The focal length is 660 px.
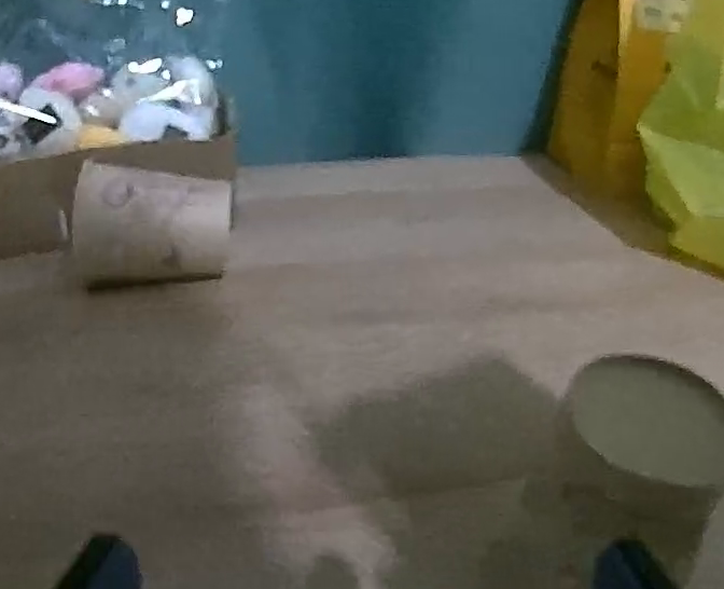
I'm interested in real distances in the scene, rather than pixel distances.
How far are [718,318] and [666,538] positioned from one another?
0.823 feet

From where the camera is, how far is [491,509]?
0.769 feet

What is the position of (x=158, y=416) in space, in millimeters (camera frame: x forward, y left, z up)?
(270, 87, -51)

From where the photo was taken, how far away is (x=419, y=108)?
0.531 meters

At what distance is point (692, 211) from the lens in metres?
0.380

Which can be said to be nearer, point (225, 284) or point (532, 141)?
point (225, 284)

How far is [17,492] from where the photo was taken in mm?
226

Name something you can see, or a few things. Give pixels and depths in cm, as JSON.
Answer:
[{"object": "wooden table", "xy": [255, 345], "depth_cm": 31.4}, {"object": "tan paper cup", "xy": [635, 474], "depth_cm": 14.4}]

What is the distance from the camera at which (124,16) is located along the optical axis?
0.387 m

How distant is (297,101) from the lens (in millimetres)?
518

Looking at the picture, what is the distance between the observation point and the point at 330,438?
0.263 metres

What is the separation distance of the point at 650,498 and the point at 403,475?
0.119 m

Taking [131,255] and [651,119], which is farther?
[651,119]

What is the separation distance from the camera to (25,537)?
0.209 metres

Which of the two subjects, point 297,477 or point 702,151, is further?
point 702,151

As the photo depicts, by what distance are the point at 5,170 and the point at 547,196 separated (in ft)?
1.246

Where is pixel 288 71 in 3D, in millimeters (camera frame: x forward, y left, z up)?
(503, 58, 177)

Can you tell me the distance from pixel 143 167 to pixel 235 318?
113mm
